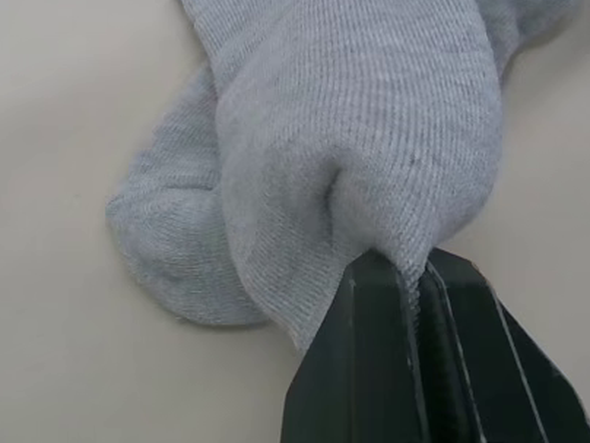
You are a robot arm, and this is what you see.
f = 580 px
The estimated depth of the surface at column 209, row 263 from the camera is 0.14 m.
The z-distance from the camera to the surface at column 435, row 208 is 0.09 m.
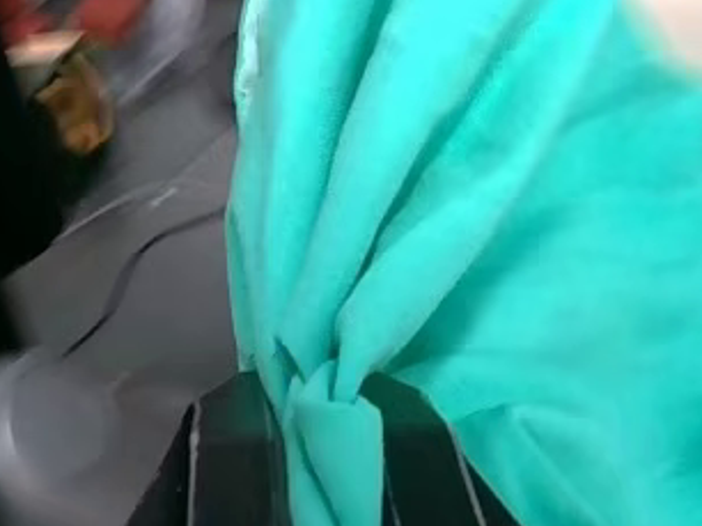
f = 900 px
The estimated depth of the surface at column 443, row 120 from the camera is 0.10 m.
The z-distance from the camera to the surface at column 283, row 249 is 0.09 m.
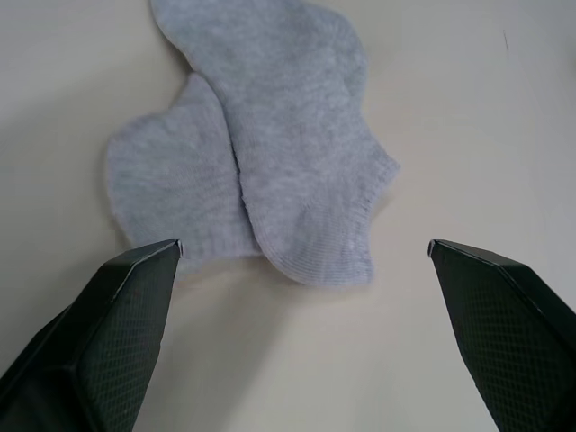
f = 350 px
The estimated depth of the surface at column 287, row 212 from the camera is 0.14 m.
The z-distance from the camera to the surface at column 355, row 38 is 0.20 m.
